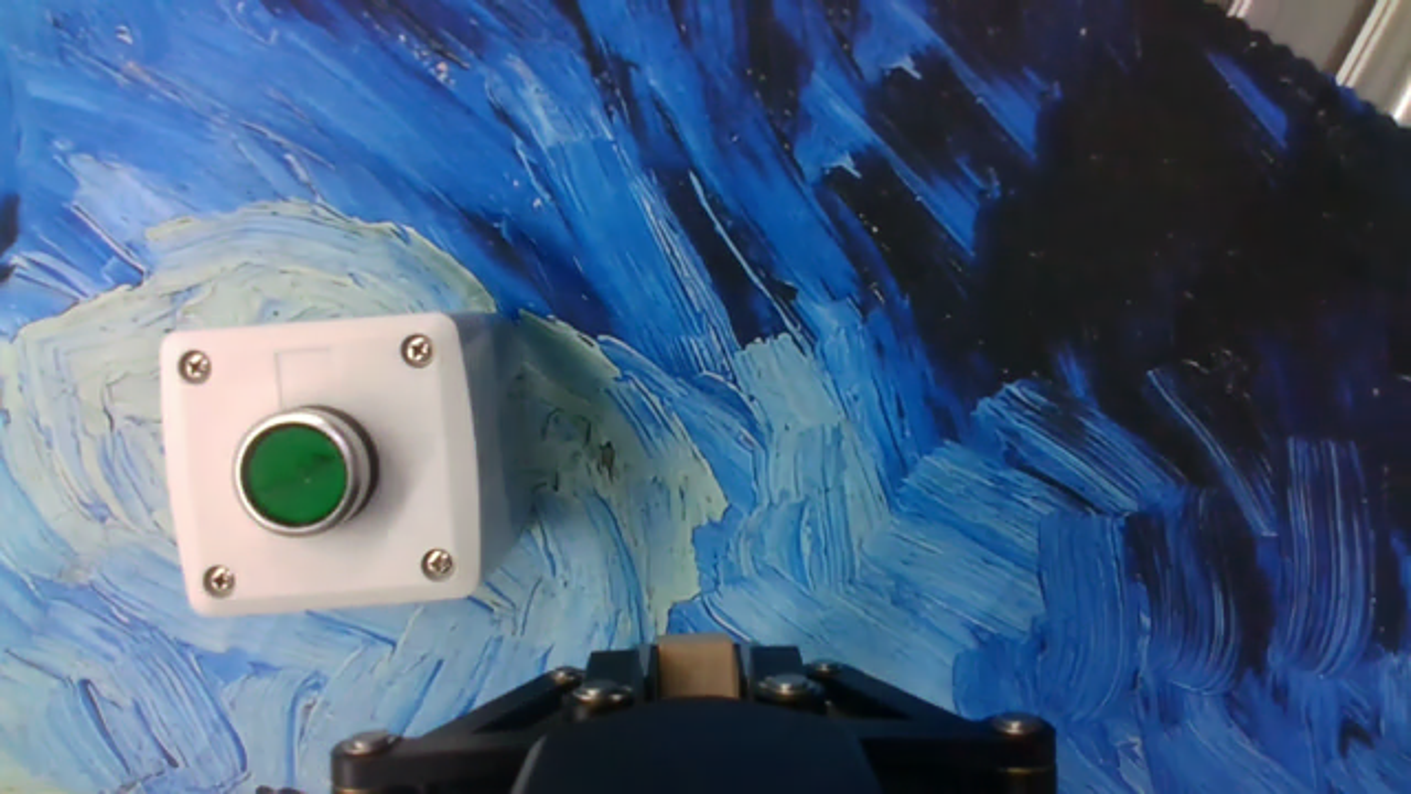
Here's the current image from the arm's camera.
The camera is 298 millimeters above the table.
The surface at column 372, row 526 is 71 millimeters above the table.
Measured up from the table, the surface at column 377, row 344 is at 69 millimeters.
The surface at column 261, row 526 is 71 millimeters above the table.
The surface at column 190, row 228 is 0 millimeters above the table.
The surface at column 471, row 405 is 67 millimeters above the table.
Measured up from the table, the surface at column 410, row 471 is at 70 millimeters.
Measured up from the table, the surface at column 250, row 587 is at 70 millimeters.
